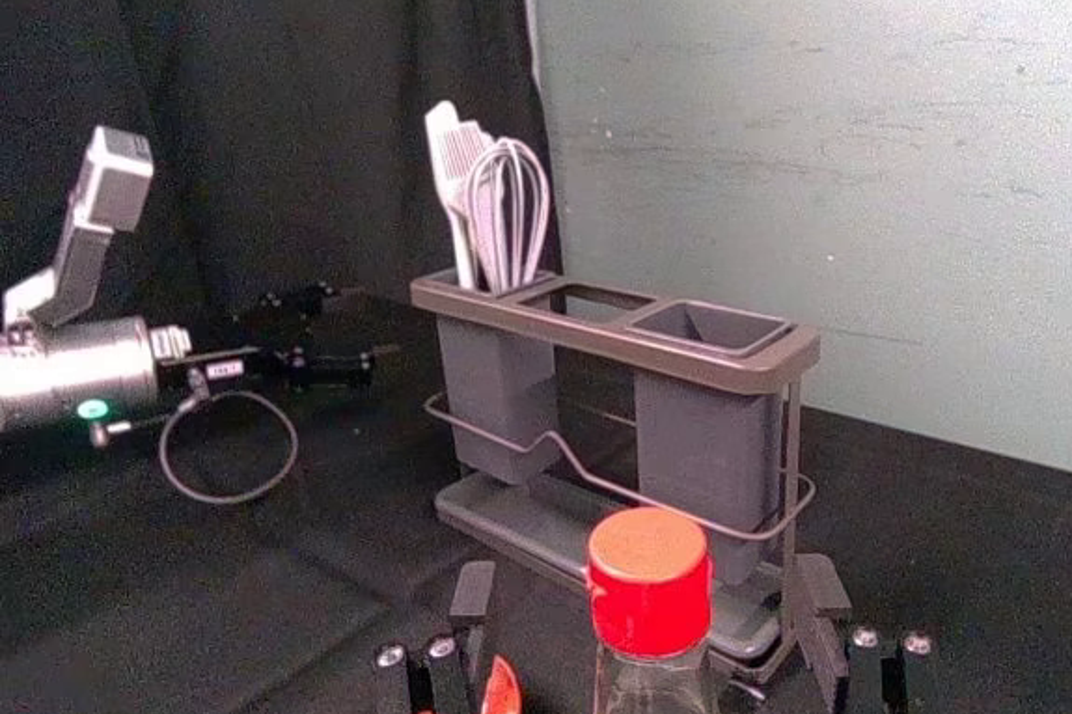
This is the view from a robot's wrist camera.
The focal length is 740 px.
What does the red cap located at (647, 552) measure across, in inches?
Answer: 1.1 inches
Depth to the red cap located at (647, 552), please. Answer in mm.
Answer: 169 millimetres
